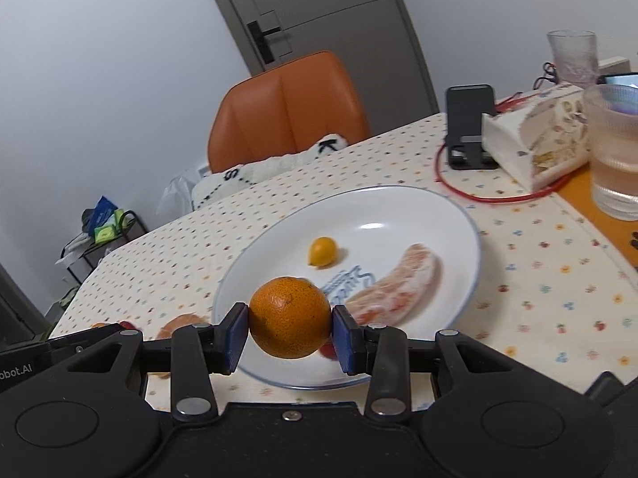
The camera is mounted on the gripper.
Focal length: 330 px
I'd like to know which is nearer the camera: the tissue pack or the orange. Use a full sentence.
Answer:
The tissue pack and the orange differ in depth, and the closer of them is the orange.
the small yellow kumquat, width
Use a full sentence.
Answer:
The physical width of the small yellow kumquat comes out to 0.027 m.
The phone stand vs the small yellow kumquat, which is nearer the lens? Use a full sentence.
Answer:
Looking at the phone stand and the small yellow kumquat, what sits nearer the lens is the small yellow kumquat.
